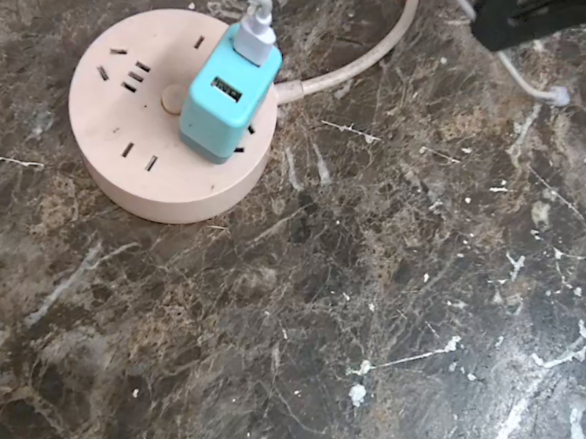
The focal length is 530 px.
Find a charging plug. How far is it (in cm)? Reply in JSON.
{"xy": [229, 88], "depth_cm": 21.3}
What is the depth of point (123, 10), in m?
0.30
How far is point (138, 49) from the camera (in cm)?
26.5
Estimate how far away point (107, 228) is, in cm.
26.5
